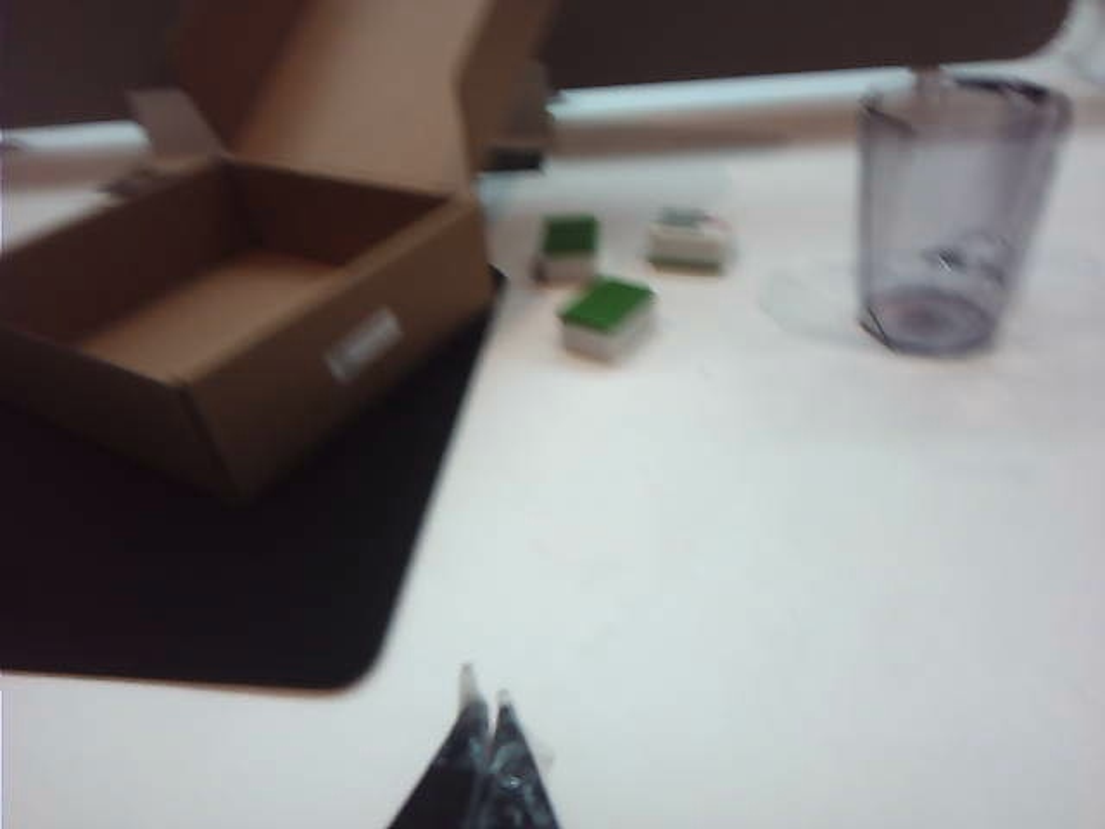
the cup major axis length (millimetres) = 124
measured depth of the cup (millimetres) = 320
